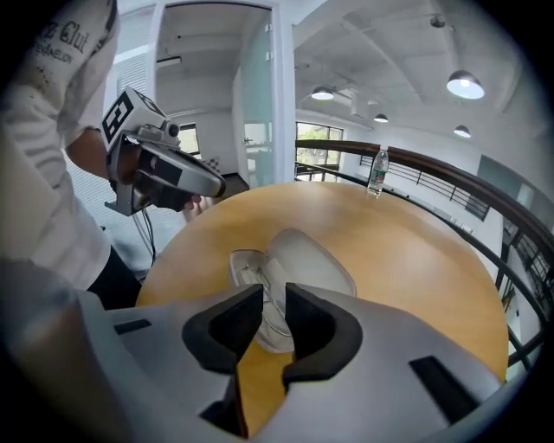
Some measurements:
From the viewpoint of this photo, the spot at <285, 340> is 4.1 inches away.
Given the spot at <252, 134> and the spot at <354, 217>, the farther one from the lens is the spot at <252, 134>.
Between the spot at <377, 223> and the spot at <359, 193>, the one lying at greater depth is the spot at <359, 193>.
Of the spot at <363, 109> and the spot at <241, 202>, the more distant from the viewpoint is the spot at <363, 109>.
